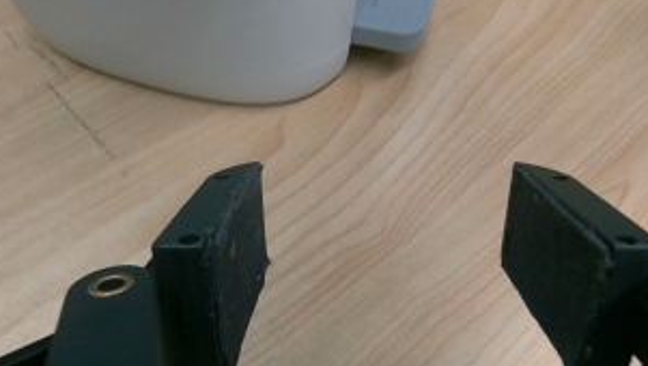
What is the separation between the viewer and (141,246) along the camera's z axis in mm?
188

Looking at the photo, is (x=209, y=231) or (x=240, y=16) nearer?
(x=209, y=231)

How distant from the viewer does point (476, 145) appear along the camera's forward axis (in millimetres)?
225

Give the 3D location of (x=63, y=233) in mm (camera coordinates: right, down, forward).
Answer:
(-103, 20, 191)

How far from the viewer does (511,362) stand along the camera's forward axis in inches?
6.35

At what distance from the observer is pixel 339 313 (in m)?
0.173

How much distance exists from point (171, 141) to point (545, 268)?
177mm

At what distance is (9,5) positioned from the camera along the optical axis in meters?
0.276

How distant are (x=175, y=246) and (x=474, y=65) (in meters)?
0.226

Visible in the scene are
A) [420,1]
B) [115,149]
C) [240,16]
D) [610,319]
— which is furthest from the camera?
[420,1]

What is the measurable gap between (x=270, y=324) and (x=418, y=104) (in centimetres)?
13.4

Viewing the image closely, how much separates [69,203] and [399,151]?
0.472 ft

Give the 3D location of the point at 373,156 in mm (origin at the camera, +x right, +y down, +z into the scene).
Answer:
(24, -12, 219)

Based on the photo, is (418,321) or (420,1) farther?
(420,1)

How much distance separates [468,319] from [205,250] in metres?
0.128

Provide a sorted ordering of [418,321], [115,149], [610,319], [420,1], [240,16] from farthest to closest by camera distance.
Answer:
[420,1], [115,149], [240,16], [418,321], [610,319]

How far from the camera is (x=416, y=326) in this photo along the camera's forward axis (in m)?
0.170

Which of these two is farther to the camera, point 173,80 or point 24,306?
point 173,80

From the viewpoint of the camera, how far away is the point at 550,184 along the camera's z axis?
95 mm

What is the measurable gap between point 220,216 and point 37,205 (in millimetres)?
149

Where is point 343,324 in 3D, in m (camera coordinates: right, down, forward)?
(0.007, 0.052, 0.170)

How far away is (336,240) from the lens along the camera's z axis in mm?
192

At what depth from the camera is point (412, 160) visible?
218mm
